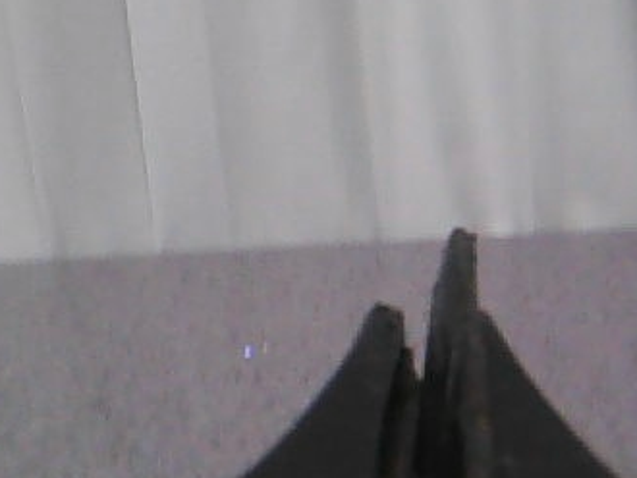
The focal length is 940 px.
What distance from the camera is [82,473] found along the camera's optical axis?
20.83 inches

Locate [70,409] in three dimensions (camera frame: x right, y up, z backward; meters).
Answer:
(-0.143, -0.099, -0.591)

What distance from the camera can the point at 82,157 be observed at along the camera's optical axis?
784 mm

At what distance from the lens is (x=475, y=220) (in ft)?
2.557

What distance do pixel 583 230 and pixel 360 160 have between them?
195 mm

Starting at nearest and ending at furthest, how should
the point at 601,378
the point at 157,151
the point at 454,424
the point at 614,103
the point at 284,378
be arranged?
the point at 454,424, the point at 601,378, the point at 284,378, the point at 614,103, the point at 157,151

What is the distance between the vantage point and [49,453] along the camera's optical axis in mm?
550

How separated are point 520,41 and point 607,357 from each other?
268mm

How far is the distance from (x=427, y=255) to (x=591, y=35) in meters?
0.215

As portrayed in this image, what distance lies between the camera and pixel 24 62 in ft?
2.492

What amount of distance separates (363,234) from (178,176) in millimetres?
157

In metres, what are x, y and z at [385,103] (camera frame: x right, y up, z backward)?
(0.052, 0.108, -0.749)

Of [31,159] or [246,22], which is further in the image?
[31,159]

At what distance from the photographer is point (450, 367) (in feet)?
0.363

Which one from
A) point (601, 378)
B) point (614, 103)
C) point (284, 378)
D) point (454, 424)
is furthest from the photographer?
point (614, 103)

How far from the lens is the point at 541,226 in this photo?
0.774 metres

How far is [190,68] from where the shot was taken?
74.9 cm

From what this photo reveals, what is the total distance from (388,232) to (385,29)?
0.170 meters

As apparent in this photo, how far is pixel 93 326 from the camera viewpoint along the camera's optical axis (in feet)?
2.257

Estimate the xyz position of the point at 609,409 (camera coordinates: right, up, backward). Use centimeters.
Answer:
(16.1, -9.5, -52.1)

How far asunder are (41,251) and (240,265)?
17.3 cm

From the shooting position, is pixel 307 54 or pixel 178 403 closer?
pixel 178 403

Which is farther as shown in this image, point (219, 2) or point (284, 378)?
point (219, 2)
